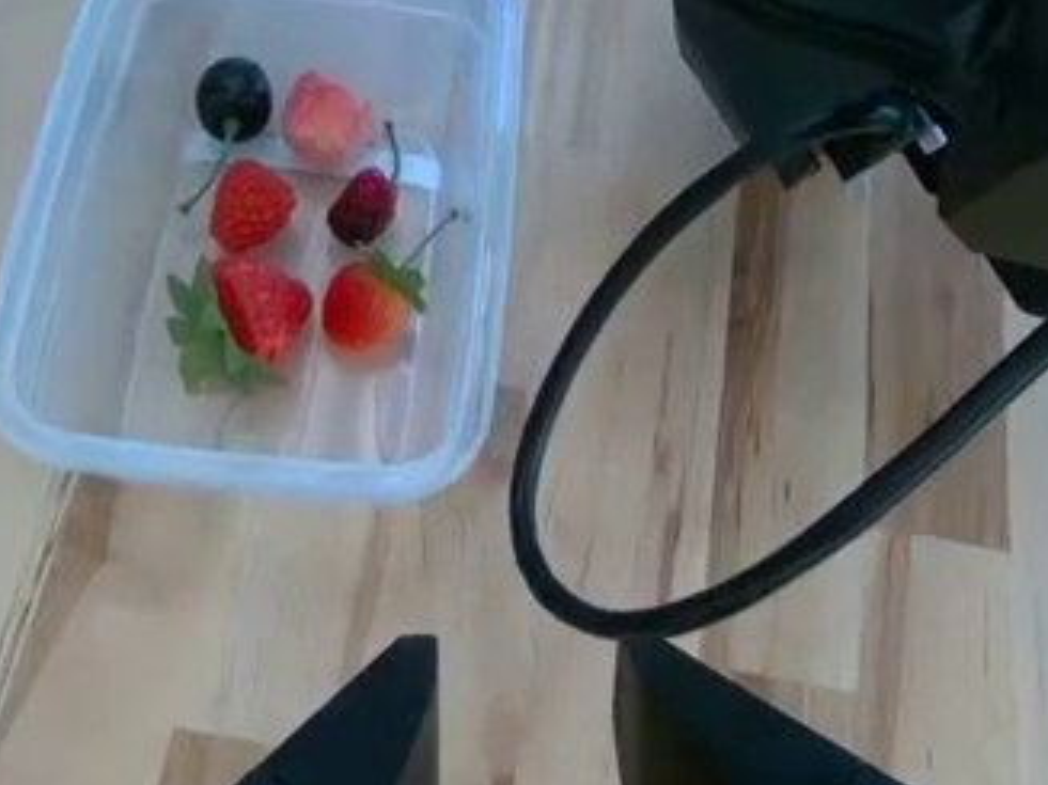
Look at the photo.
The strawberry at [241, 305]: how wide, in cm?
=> 4.1 centimetres.
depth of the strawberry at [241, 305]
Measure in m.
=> 0.291 metres.
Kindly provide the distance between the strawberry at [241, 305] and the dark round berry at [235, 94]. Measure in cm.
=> 7.6 centimetres.
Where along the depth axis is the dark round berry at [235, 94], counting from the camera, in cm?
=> 31.8 centimetres.
